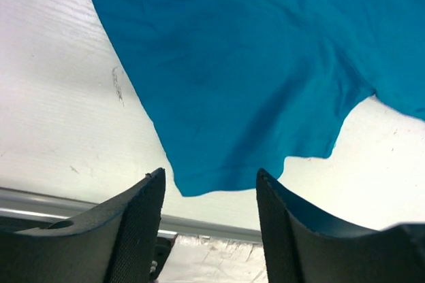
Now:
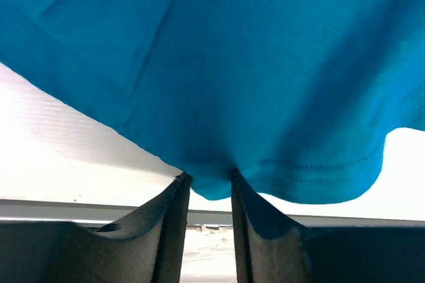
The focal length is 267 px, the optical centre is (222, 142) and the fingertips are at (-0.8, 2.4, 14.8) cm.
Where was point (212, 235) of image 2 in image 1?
[203, 245]
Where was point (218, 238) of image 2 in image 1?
[209, 247]
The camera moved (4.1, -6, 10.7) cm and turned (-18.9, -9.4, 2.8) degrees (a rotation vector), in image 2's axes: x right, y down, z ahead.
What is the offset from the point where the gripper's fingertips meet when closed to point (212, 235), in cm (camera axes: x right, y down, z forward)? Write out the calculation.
In image 1: (203, 245)
Lens distortion: small
With the camera's turn undone = (203, 245) rotated by (18.9, 9.4, -2.8) degrees = (250, 152)
Parallax in y = 152 - 235 = -83 px
Pixels from centre = 152 - 142 = 10 px
Depth = (focal length * move down - pixels from centre * move ahead) / parallax = (267 * (-6) - 10 * 10.7) / (-83) = (-1602 - 107) / (-83) = -1709 / (-83) = 20.6 cm
Right of the camera = (x - centre x) * depth / focal length = (212 - 222) * 20.6 / 267 = -0.8 cm
Down from the camera = (y - centre y) * depth / focal length = (235 - 142) * 20.6 / 267 = 7.2 cm
From the fingertips = (right, down, depth) - fingertips = (-0.8, 7.2, 20.6) - (-0.8, 2.4, 14.8) = (0.0, 4.8, 5.8) cm
Between the fingers? no
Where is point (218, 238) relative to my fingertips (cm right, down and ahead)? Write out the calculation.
In image 1: (209, 247)
Lens distortion: small
With the camera's turn undone = (209, 247) rotated by (18.9, 9.4, -2.8) degrees = (255, 154)
Parallax in y = 154 - 238 = -84 px
Pixels from centre = 154 - 142 = 12 px
Depth = (focal length * move down - pixels from centre * move ahead) / parallax = (267 * (-6) - 12 * 10.7) / (-84) = (-1602 - 128.4) / (-84) = -1730.4 / (-84) = 20.6 cm
Right of the camera = (x - centre x) * depth / focal length = (218 - 222) * 20.6 / 267 = -0.3 cm
Down from the camera = (y - centre y) * depth / focal length = (238 - 142) * 20.6 / 267 = 7.4 cm
From the fingertips = (right, down, depth) - fingertips = (-0.3, 7.4, 20.6) - (-0.8, 2.4, 14.8) = (0.5, 5.0, 5.8) cm
Between the fingers? no
